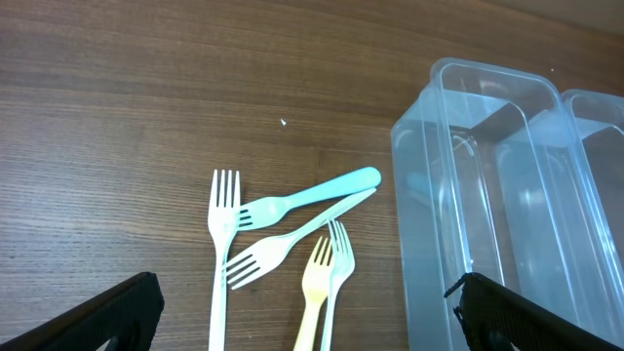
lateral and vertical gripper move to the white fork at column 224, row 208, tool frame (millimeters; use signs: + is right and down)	(-75, 75)
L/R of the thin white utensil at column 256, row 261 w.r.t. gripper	left
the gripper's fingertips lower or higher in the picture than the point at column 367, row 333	higher
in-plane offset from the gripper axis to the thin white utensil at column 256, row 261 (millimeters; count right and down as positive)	(-45, 112)
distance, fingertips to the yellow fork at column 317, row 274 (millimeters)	188
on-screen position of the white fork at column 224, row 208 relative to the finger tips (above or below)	above
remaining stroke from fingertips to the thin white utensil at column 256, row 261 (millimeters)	139
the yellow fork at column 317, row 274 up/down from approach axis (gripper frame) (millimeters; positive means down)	126
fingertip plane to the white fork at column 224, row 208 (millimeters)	165
